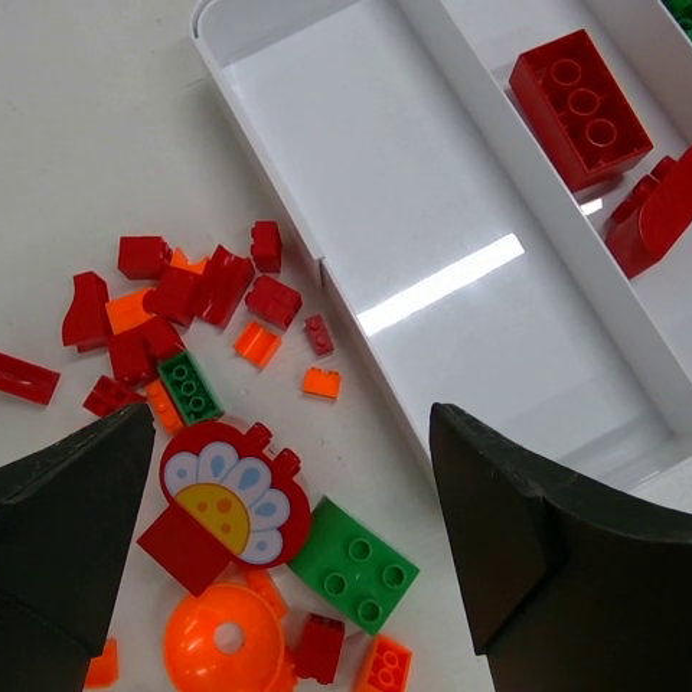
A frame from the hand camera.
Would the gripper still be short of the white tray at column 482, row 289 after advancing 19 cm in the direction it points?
No.
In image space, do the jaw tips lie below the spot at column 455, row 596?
No.
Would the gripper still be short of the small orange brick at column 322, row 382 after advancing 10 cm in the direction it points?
No.
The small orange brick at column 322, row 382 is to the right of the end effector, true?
Yes.
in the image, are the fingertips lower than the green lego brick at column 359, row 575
No.
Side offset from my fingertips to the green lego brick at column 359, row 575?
For the green lego brick at column 359, row 575: 1 in right.
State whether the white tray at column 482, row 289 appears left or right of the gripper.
Right, judging by the image.
